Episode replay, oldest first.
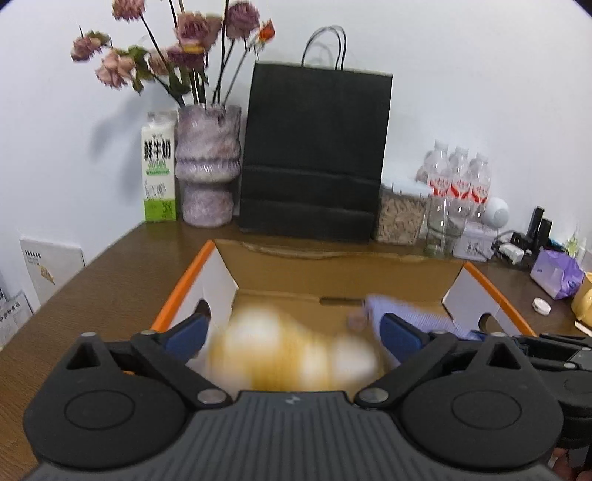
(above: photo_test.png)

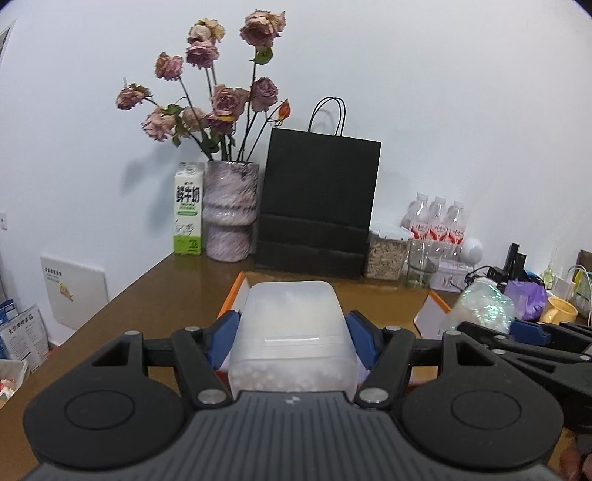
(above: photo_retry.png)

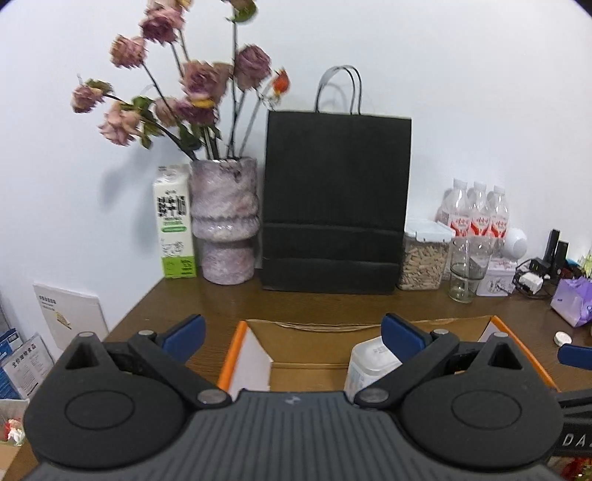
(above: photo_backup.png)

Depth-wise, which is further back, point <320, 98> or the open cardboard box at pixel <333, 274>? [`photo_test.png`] point <320, 98>
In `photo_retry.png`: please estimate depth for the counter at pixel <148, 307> 0.425 m
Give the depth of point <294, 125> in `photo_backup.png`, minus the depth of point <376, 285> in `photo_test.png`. 0.106 m
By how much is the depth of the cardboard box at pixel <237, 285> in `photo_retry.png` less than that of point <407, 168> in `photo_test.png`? 0.192 m
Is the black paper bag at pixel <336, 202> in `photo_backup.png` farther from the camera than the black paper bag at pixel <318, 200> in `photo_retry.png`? nope
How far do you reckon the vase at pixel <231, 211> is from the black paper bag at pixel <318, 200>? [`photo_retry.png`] 0.202 m
